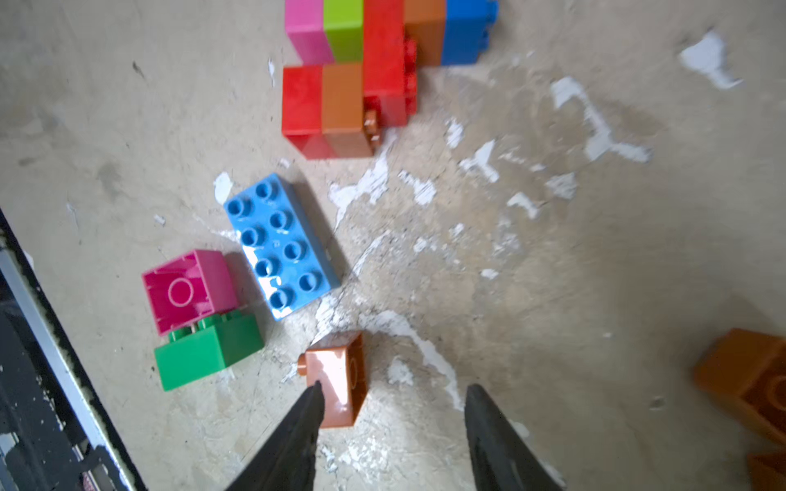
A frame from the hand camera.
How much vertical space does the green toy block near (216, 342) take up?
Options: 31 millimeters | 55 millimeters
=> 31 millimeters
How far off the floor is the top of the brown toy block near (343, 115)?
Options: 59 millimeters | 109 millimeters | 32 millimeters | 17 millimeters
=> 32 millimeters
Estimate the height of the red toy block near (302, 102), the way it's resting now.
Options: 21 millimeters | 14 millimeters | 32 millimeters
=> 32 millimeters
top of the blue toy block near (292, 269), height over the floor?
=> 24 millimeters
